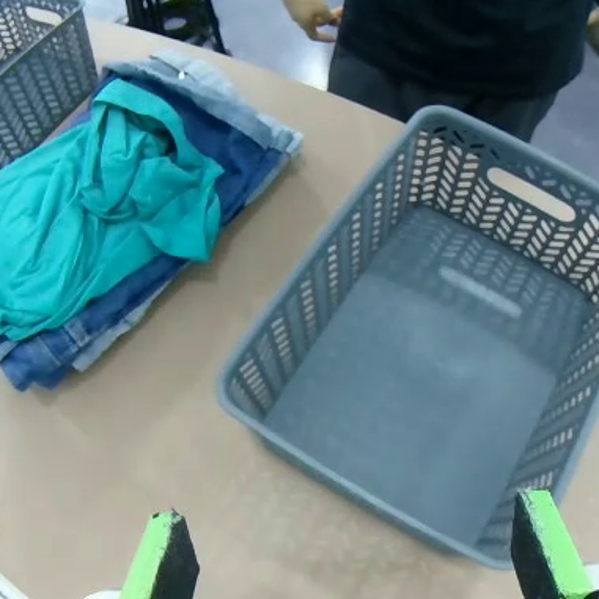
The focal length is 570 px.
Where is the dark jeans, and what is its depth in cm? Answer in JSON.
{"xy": [363, 82], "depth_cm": 76.0}
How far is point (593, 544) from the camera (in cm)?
45.1
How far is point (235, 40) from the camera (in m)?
1.834
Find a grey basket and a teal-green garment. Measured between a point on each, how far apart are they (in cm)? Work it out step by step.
Grey basket: pixel (429, 365), depth ~ 49.0 cm
Teal-green garment: pixel (69, 219), depth ~ 41.1 cm
Offset in the image plane ~ 32.0 cm
Depth offset = 49.0 - 41.1 = 7.9 cm
Distance = sqrt(offset in the image plane**2 + depth offset**2) = sqrt(32.0**2 + 7.9**2) = 33.0 cm
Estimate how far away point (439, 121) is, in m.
0.446
